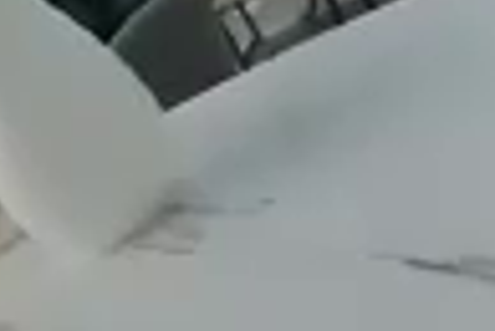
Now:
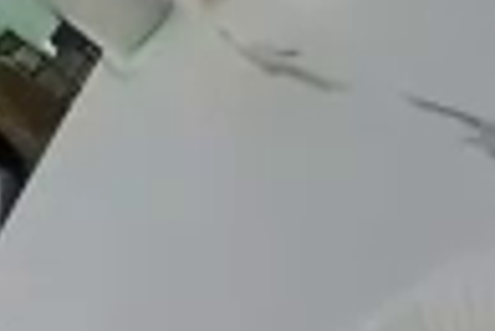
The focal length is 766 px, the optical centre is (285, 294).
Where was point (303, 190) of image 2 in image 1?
out of view
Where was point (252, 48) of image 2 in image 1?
[0, 326]
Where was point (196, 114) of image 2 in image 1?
out of view
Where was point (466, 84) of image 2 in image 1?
out of view
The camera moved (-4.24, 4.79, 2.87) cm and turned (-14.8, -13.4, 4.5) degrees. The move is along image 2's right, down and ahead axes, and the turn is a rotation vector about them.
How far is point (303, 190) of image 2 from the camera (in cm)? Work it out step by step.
Match in image 1: out of view, so can't triangulate
Estimated depth ≈ 27.1 cm
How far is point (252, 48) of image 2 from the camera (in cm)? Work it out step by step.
Match in image 1: (0, 326)
Lens distortion: too large to triangulate
Estimated depth ≈ 39.5 cm
